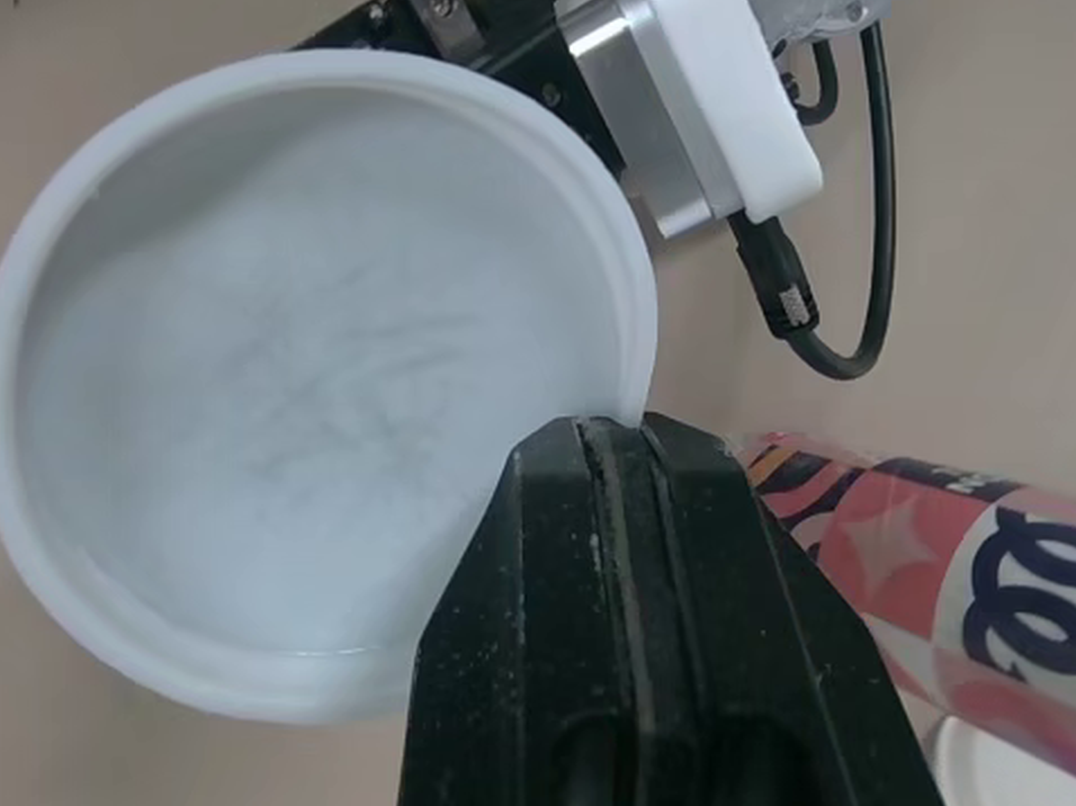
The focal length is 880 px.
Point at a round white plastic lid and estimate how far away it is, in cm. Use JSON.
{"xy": [284, 320], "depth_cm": 10.1}
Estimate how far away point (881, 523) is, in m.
0.258
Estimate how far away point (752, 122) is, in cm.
15.7
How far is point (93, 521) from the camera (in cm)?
9.1
